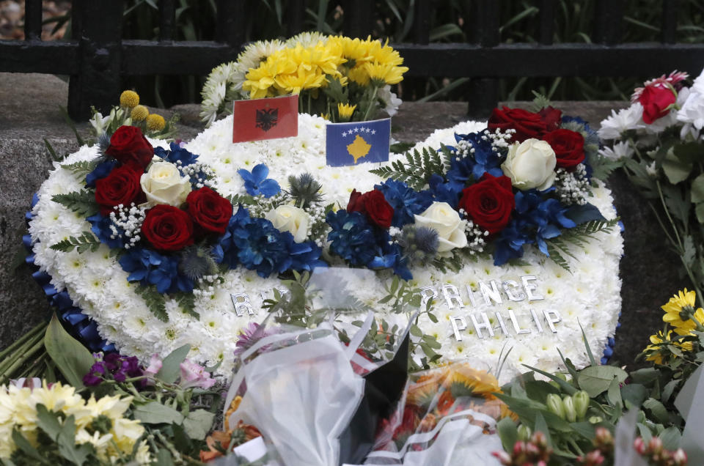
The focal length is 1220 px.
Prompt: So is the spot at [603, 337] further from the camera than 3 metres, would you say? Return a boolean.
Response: False

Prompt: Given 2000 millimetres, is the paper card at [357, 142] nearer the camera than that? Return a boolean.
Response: True

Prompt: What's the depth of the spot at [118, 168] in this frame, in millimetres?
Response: 1332 millimetres

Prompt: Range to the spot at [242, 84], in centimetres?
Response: 151.7 centimetres

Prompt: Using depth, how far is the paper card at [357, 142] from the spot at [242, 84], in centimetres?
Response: 17.2 centimetres

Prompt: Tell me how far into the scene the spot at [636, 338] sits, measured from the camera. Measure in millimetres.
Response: 1753 millimetres

